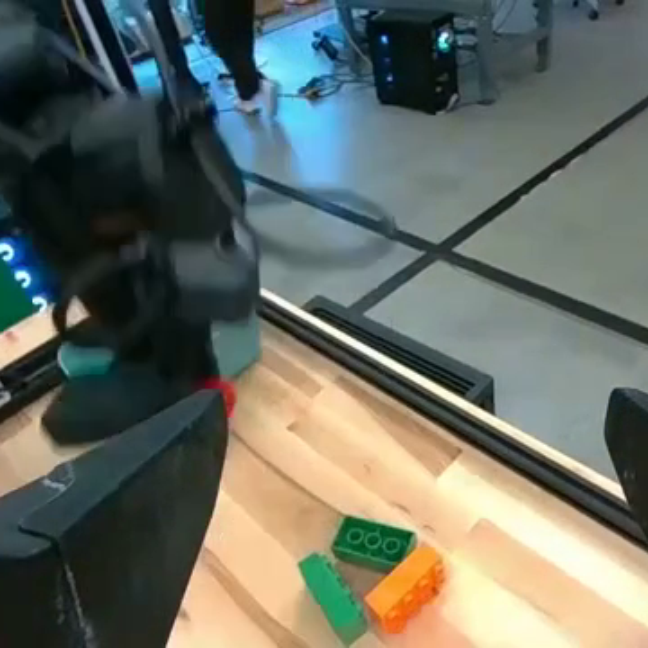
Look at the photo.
If the green block located at (371, 546) stays put, must the gripper move to the right to align with it?
[A] No
[B] Yes
A
If we drive the gripper forward 17 cm, do the fingertips go past the point where they'd be even with the green block located at (371, 546)?
[A] No
[B] Yes
A
Is the orange block located at (407, 587) beyond a 10 cm straight-line reach from the fingertips of the gripper?
[A] No
[B] Yes
B
